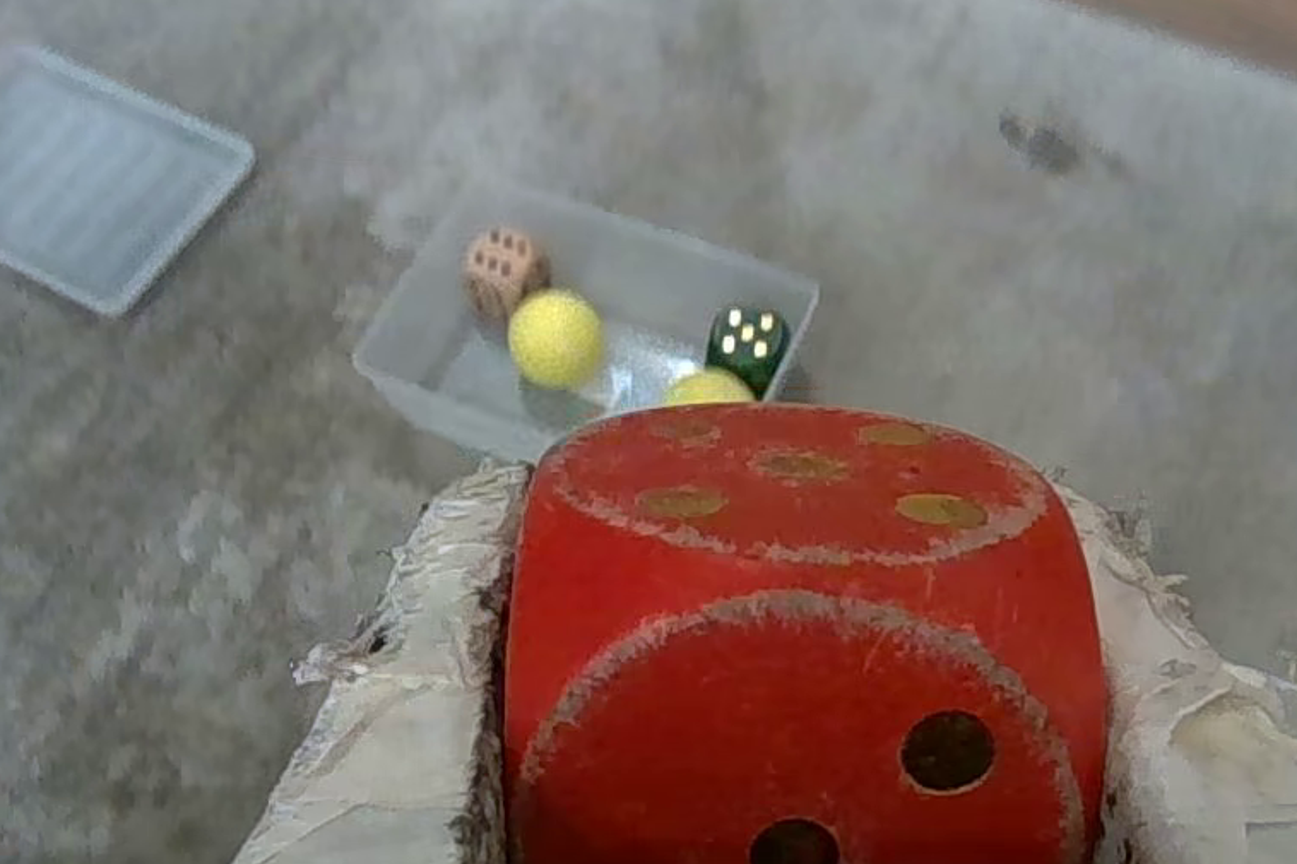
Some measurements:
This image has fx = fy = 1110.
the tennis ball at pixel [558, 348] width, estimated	62mm
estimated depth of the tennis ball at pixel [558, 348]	741mm
